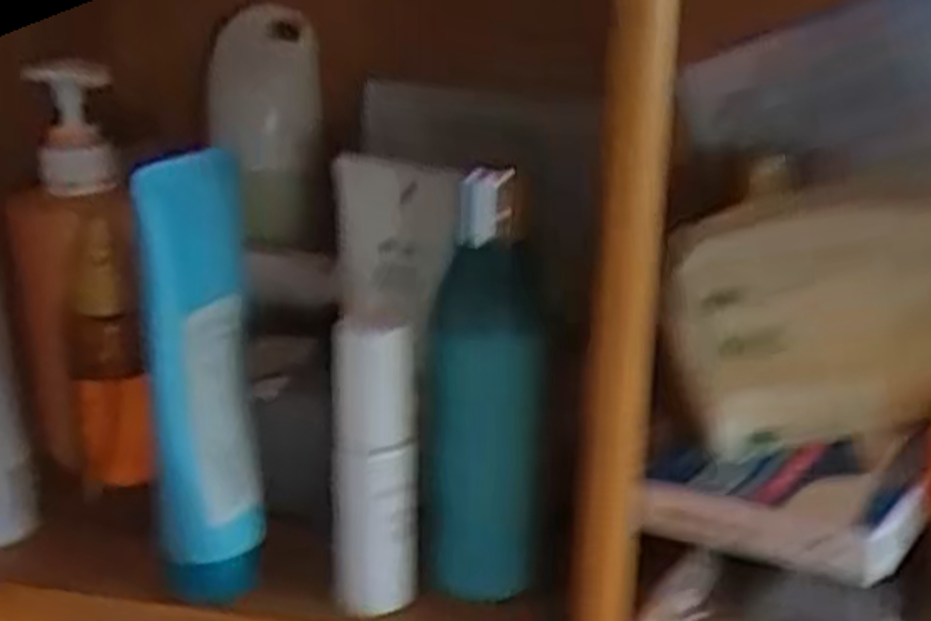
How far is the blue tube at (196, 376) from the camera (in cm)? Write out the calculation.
Opposite edges: (181, 152), (218, 603)
Actual size ~ 17.3 cm
Size in pixels = sqrt((218 - 181)**2 + (603 - 152)**2) = 453 px
Focal length ~ 1100 px
Depth = focal length * actual size / size in pixels = 1100 * 17.3 / 453 = 42.0 cm
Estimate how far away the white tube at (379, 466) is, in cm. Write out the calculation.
Opposite edges: (375, 321), (373, 616)
Actual size ~ 11.3 cm
Size in pixels = sqrt((375 - 373)**2 + (616 - 321)**2) = 295 px
Depth = focal length * actual size / size in pixels = 1100 * 11.3 / 295 = 42.1 cm
